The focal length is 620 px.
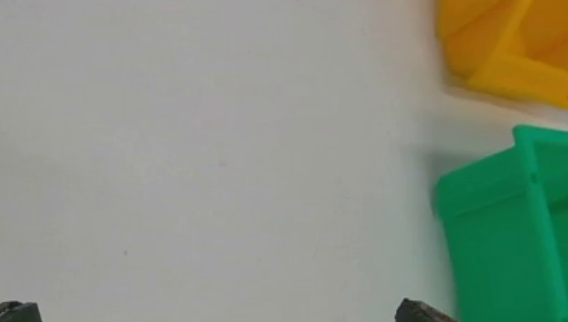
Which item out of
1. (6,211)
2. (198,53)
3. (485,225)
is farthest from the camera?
(485,225)

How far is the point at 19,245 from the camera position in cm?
28.8

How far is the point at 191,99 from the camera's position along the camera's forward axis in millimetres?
374

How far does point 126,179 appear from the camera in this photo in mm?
332

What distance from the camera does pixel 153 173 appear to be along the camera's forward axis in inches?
13.47

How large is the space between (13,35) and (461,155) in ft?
1.071

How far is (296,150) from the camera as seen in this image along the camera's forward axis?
404 millimetres

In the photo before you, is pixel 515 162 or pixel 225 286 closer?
pixel 225 286

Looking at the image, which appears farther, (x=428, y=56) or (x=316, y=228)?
(x=428, y=56)

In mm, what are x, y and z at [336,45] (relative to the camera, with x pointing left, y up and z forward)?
(-35, 81, 459)

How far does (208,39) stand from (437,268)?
0.715 feet

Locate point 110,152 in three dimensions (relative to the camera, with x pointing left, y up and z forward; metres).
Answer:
(0.096, 0.004, 0.333)

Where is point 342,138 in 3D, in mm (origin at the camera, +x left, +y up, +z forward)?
(-37, 14, 429)

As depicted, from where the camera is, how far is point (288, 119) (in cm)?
40.9

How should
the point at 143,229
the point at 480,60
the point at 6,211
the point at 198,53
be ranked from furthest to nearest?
the point at 480,60, the point at 198,53, the point at 143,229, the point at 6,211

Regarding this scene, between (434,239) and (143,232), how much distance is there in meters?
0.215

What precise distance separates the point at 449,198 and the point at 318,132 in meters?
0.104

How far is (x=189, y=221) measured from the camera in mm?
344

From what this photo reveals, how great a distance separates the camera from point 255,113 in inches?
15.61

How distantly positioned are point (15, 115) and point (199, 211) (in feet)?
0.366

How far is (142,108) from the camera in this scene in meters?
0.354

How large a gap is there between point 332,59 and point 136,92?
15.5 centimetres
